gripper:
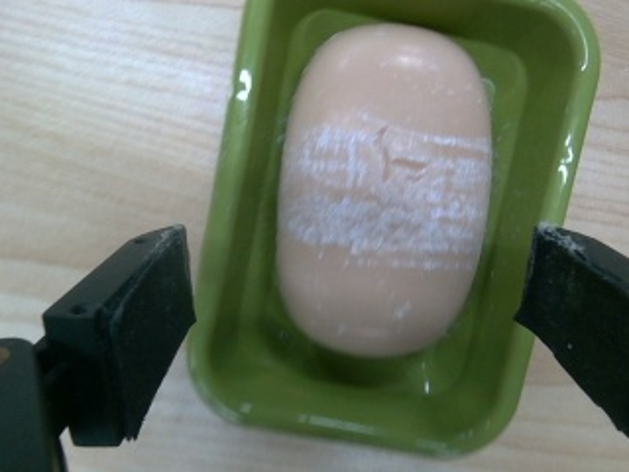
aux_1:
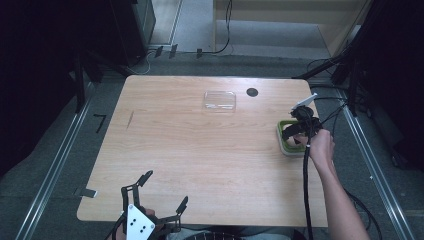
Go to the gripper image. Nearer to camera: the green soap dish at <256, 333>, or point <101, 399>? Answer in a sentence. The closer one is point <101, 399>.
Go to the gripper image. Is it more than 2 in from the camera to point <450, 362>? yep
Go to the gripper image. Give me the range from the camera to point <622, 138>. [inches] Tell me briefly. 5.7 in from the camera.
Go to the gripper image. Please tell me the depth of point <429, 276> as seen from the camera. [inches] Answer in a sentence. The camera is 4.3 in from point <429, 276>.
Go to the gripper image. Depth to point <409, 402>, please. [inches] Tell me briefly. Maybe 5.2 in.
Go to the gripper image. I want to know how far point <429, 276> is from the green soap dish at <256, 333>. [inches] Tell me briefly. About 2.4 in.
